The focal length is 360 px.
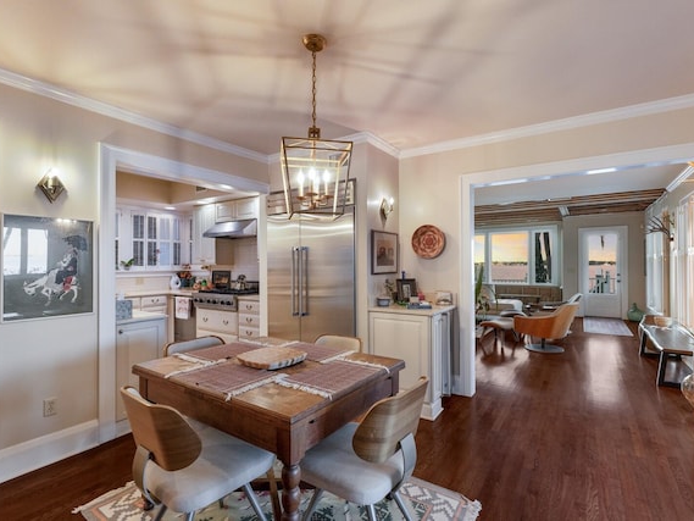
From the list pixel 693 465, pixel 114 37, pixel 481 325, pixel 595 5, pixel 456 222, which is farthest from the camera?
pixel 481 325

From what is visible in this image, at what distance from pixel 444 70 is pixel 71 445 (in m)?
3.70

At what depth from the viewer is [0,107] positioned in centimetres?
241

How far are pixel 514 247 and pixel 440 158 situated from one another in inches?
286

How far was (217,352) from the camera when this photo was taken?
2.33 metres

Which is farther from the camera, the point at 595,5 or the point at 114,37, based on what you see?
the point at 114,37

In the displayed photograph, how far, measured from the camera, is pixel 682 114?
2.76 meters

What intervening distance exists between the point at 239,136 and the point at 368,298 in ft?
6.69

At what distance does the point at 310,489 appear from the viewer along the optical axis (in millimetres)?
2279

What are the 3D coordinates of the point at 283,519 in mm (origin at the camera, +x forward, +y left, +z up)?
(1471, 254, -1042)

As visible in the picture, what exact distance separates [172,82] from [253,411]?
2269 mm

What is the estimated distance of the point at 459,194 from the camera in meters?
3.73

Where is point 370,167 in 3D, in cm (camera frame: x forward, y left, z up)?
(359, -23, 92)

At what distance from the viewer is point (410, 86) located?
8.39 feet

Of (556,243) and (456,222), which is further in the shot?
(556,243)

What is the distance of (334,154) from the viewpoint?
141 inches

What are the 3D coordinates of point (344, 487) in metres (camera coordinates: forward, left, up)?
(1.50, 0.01, -0.93)

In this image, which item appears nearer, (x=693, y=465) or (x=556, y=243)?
(x=693, y=465)

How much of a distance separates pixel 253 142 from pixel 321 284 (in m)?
1.64

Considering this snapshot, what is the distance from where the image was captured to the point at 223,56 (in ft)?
7.25

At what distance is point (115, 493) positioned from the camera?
222cm

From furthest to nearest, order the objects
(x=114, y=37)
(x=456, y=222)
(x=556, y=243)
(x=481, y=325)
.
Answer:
(x=556, y=243)
(x=481, y=325)
(x=456, y=222)
(x=114, y=37)

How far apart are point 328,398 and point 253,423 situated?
329mm
